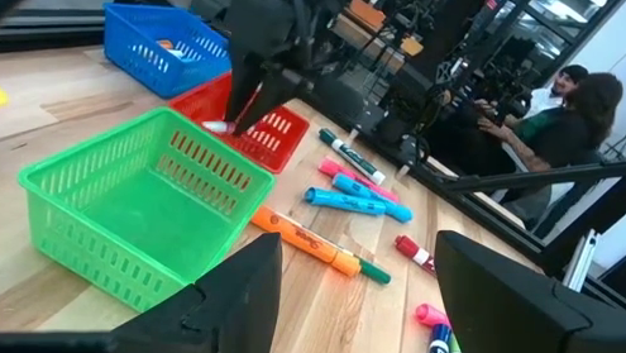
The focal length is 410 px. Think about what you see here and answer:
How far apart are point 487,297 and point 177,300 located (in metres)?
0.058

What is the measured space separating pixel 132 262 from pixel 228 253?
0.121 m

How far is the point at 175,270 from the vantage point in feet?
0.958

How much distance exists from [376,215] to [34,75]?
0.393 m

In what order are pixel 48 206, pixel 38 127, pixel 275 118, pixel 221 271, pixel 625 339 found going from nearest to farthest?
pixel 625 339, pixel 221 271, pixel 48 206, pixel 38 127, pixel 275 118

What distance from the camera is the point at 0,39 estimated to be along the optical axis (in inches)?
14.71

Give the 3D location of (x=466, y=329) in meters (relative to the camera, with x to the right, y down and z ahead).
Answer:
(0.033, 0.033, 0.088)

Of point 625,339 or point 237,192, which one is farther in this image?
point 237,192

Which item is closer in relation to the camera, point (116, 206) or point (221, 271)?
point (221, 271)

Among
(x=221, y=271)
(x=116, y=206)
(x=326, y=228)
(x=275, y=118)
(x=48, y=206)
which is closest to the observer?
(x=221, y=271)

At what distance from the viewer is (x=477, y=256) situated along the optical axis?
8.6 centimetres

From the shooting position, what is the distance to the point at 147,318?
0.206 feet

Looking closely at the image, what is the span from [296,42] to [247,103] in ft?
0.290

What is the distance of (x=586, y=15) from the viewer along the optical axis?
3.497 m

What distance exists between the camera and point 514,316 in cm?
7.0

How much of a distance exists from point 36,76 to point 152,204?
0.578 ft

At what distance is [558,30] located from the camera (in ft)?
11.801

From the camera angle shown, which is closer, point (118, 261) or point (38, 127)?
point (118, 261)

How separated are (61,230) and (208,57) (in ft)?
1.317

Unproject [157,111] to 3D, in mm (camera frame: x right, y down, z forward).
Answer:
(-123, -51, 328)

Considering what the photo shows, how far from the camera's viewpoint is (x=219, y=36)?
0.566m

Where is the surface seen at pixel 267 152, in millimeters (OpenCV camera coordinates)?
(-54, -28, 489)

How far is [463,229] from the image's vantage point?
2.130 feet
